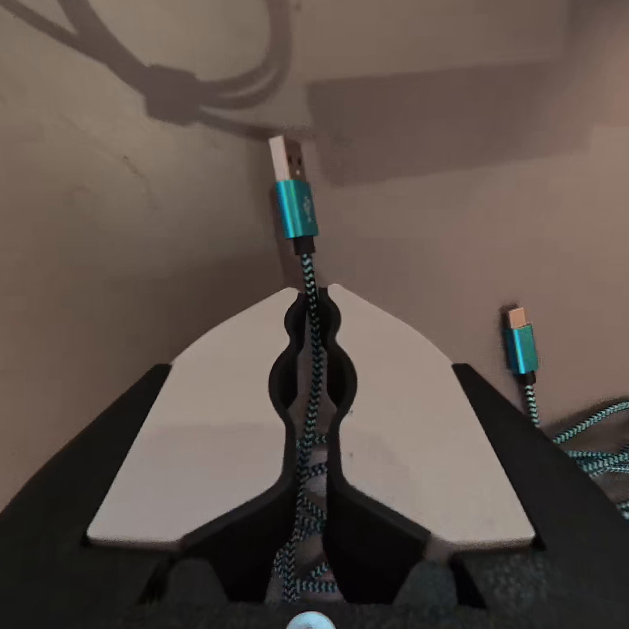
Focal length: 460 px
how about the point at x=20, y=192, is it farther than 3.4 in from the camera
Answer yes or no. yes
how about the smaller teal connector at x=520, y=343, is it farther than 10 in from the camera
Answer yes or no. no
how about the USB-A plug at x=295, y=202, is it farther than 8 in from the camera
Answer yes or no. no
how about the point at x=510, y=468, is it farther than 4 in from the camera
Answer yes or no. no
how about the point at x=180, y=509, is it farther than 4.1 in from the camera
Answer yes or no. no
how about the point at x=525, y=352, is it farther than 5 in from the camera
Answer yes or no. yes
